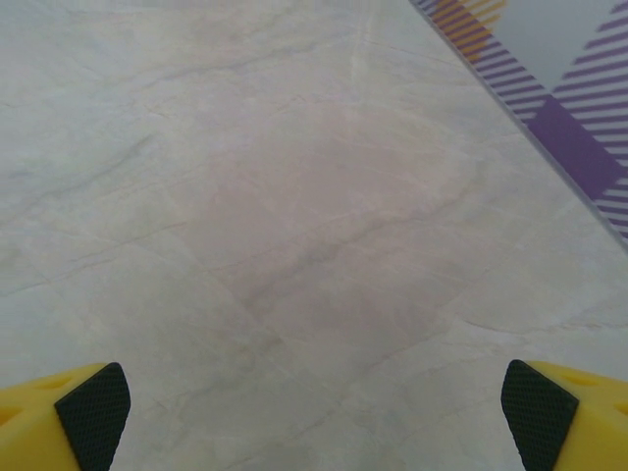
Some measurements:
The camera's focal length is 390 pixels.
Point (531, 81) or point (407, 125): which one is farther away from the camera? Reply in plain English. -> The more distant is point (531, 81).
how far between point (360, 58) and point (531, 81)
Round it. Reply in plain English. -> approx 6 in
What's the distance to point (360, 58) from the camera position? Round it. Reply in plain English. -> Approximately 12 in.
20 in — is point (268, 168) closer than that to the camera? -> Yes.
